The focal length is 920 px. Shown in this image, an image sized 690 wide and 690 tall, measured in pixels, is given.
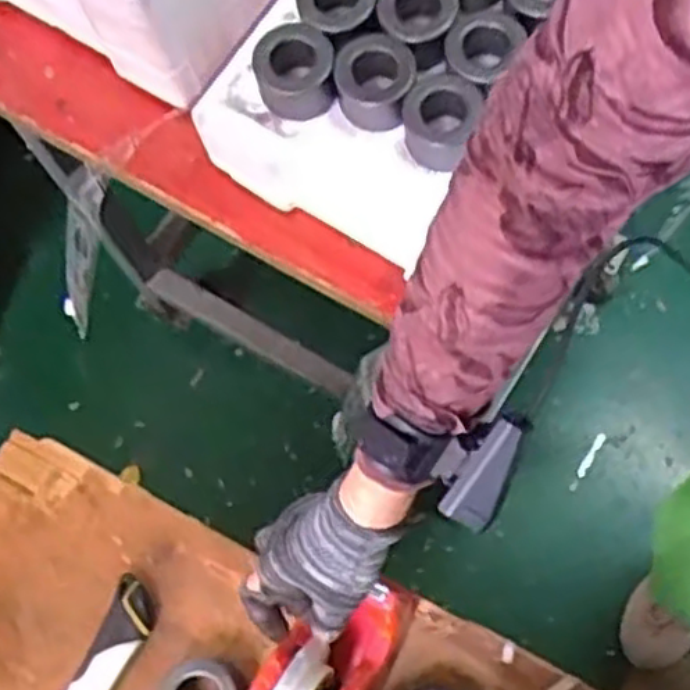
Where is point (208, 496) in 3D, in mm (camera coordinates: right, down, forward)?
(-202, 232, 1385)

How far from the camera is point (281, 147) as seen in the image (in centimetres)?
75.8

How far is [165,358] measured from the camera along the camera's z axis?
4.862 feet

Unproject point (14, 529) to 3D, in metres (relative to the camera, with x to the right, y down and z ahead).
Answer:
(-0.264, 0.151, 0.751)

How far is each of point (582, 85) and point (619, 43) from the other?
31 mm

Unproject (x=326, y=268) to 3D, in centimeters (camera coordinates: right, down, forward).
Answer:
(-1.2, -5.9, 76.6)

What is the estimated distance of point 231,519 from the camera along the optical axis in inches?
53.81

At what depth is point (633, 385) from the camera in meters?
1.39

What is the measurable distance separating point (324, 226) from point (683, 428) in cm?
77.4

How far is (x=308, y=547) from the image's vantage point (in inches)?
21.42

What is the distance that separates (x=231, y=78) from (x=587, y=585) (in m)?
0.87

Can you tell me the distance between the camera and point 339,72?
0.73 meters

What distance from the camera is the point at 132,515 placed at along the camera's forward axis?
0.74 m

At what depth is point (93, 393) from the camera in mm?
1477

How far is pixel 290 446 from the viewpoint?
4.613ft

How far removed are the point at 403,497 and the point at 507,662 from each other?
0.23 metres

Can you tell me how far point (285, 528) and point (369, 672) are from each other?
0.13 metres

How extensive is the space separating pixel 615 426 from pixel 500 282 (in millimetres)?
981
